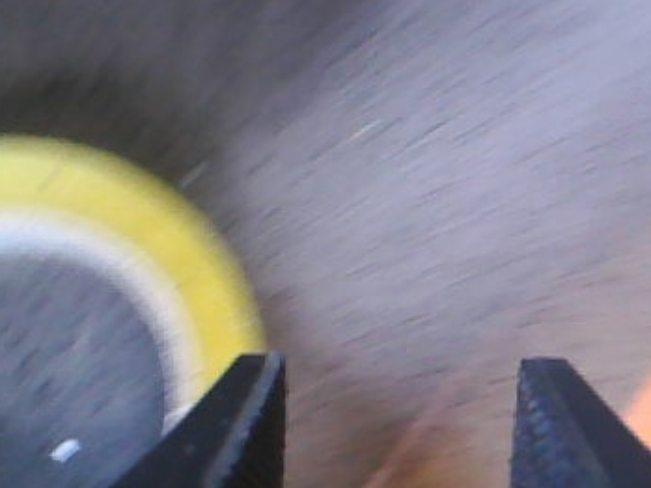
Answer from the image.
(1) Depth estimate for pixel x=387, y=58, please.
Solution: 0.274 m
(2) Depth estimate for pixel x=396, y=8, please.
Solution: 0.277 m
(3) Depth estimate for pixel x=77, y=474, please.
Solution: 0.252 m
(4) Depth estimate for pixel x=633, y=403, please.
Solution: 0.263 m
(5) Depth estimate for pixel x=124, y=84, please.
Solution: 0.262 m
